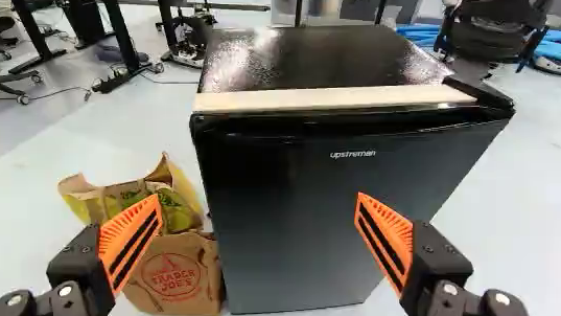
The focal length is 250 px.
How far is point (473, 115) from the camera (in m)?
0.351
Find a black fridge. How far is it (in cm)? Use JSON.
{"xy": [316, 115], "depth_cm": 33.4}
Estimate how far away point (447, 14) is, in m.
1.633
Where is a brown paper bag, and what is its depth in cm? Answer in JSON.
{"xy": [177, 277], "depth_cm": 75.3}
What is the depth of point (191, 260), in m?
0.736
